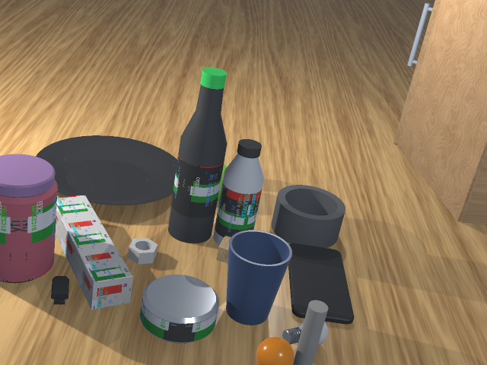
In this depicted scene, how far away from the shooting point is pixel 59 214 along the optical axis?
84.7 cm

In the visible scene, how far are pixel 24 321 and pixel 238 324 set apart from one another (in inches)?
9.18

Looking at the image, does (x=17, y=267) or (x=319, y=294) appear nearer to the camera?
(x=17, y=267)

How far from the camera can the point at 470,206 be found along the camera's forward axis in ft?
3.551

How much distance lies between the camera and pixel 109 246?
80.2 cm

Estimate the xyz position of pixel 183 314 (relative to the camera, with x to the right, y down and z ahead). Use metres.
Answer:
(-0.063, 0.140, 0.721)

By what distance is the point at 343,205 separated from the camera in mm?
973

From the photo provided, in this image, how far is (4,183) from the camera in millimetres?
716

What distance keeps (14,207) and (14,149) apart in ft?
1.198

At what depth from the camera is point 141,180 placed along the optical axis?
1.031 m

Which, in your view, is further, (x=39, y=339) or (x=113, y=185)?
(x=113, y=185)

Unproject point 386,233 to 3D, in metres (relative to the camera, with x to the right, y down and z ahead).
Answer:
(0.215, 0.076, 1.023)

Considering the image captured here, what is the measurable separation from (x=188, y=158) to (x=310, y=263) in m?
0.214

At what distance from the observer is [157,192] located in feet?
3.270

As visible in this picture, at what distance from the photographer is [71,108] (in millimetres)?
1237

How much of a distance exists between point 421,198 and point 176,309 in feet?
1.872

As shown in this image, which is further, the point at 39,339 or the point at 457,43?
the point at 457,43
